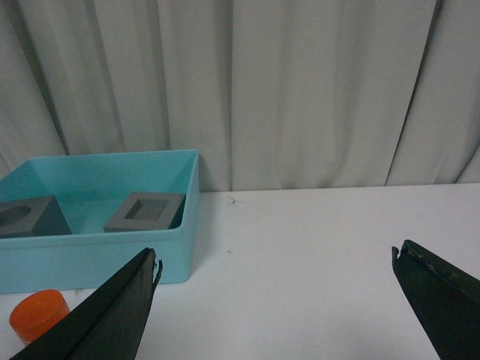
Q1. Estimate how much forward motion is left before the fingertips draw even with the block at pixel (35, 217).
A1. 0.26 m

Q2. how far is the box at pixel (27, 269) off the gripper line vertically in the hand cam
A2. down by 0.22 m

Q3. How far should the hand move laterally to line up with the block at pixel (35, 217)?
A3. left by 0.30 m

Q4. what sideways move puts the gripper in line with the box at pixel (27, 269)?
A4. left by 0.29 m

